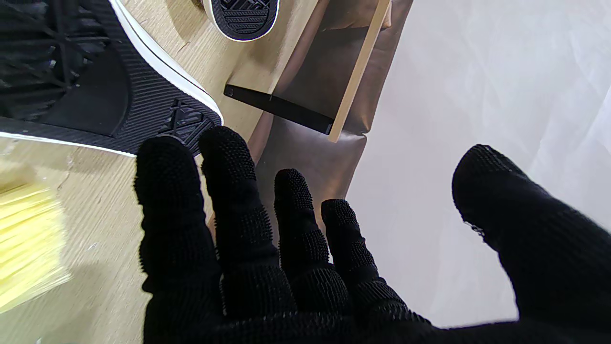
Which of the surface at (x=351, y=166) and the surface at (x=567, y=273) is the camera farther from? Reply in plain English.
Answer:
The surface at (x=351, y=166) is the more distant one.
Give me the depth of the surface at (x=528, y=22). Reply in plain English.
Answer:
About 23 in.
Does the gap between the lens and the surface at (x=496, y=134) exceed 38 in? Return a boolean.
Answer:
false
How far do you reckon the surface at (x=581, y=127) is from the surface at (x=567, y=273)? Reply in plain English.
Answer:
Looks like 27 in.
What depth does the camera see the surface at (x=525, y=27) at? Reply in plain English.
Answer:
Somewhere near 23 in.
